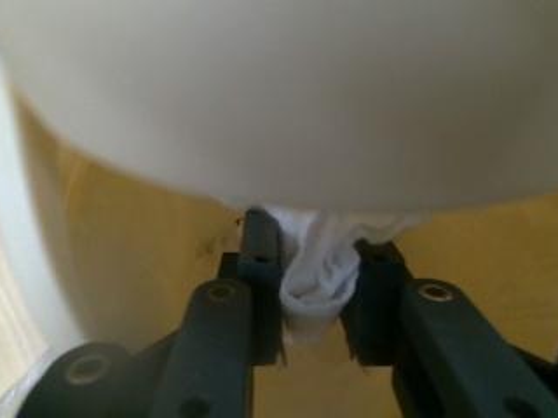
depth excess of the surface at (16, 378) over the surface at (271, 330):
124 mm
dist the surface at (44, 354) to the surface at (389, 349):
207 mm
the surface at (6, 291) depth value:
230 mm
distance from camera to the surface at (9, 352):
211 mm
the surface at (389, 349) depth value:
81 mm
camera depth of the surface at (44, 354):
209 mm
measured depth of the surface at (14, 340):
214 mm
